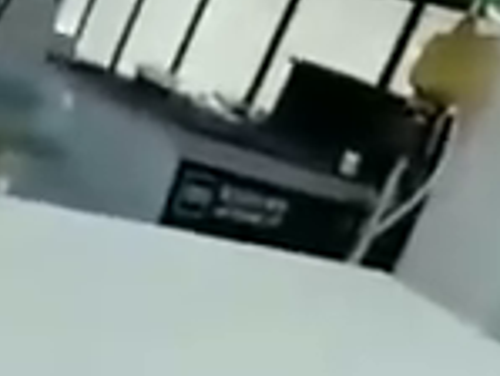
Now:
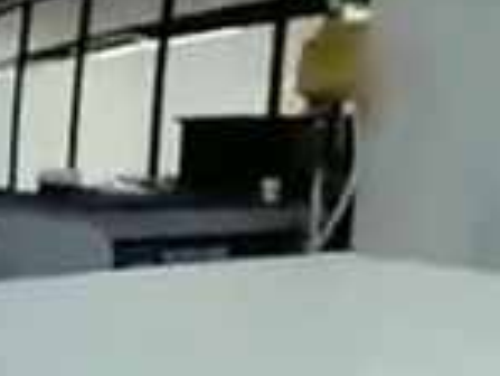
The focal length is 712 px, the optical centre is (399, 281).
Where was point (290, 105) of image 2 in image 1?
[400, 85]
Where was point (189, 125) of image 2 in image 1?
[299, 68]
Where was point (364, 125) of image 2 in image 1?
[460, 134]
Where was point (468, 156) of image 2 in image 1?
out of view
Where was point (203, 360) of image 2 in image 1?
out of view
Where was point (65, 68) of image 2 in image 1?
out of view
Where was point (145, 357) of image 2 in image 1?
[117, 357]
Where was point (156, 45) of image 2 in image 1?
out of view
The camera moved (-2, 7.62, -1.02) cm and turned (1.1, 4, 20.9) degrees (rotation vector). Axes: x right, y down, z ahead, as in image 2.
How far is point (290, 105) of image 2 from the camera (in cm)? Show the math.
In image 1: (400, 85)
Lens distortion: too large to triangulate
Estimated depth ≈ 387.2 cm
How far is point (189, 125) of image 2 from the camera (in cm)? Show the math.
In image 1: (299, 68)
Lens distortion: too large to triangulate
Estimated depth ≈ 389.0 cm
